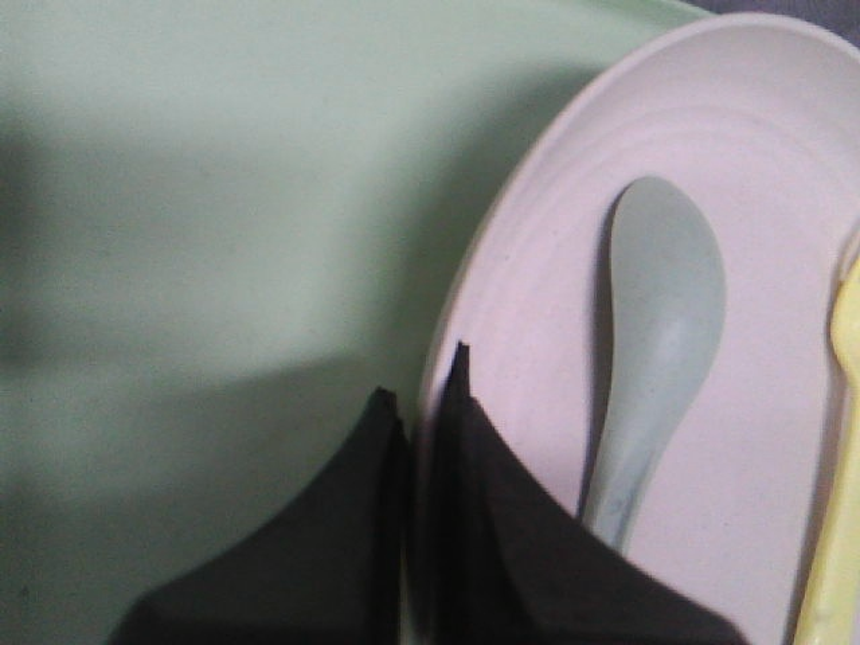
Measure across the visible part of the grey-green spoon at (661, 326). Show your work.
Real size: about 8.6 cm
Edges: (644, 494), (676, 186)
Size in the image = sqrt((676 - 644)^2 + (494 - 186)^2) = 310 px
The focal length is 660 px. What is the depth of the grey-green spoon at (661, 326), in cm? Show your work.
Distance from the camera = focal length * real size / size in the image = 660 * 8.6 / 310 = 18.3 cm
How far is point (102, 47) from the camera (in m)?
0.134
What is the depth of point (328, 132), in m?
0.160
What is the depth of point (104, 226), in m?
0.127
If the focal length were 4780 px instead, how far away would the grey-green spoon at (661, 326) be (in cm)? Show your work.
Distance from the camera = focal length * real size / size in the image = 4780 * 8.6 / 310 = 132.6 cm
